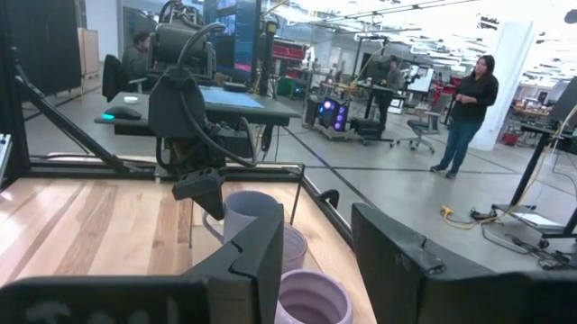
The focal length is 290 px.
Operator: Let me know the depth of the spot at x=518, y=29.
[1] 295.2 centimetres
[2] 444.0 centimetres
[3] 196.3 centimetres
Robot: 2
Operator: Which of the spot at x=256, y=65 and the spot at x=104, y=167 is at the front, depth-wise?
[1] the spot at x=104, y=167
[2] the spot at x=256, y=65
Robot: 1
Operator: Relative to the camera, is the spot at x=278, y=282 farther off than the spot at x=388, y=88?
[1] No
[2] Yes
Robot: 1
